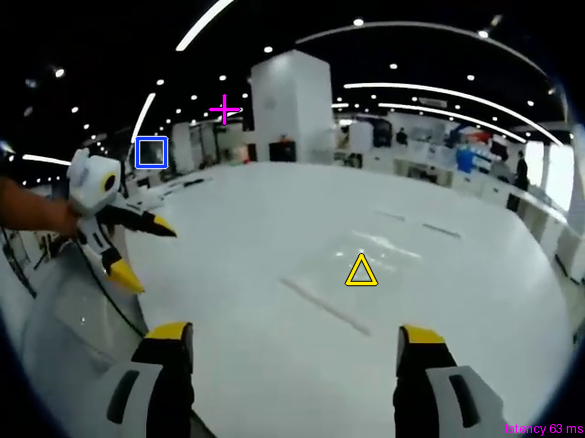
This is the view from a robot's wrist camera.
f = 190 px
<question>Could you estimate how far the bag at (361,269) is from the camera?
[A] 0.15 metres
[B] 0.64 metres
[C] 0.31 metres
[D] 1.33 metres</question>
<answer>C</answer>
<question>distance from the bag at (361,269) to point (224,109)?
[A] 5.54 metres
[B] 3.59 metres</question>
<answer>A</answer>
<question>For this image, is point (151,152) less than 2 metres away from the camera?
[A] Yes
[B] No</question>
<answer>B</answer>
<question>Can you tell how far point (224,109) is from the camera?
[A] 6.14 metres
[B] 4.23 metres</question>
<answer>B</answer>
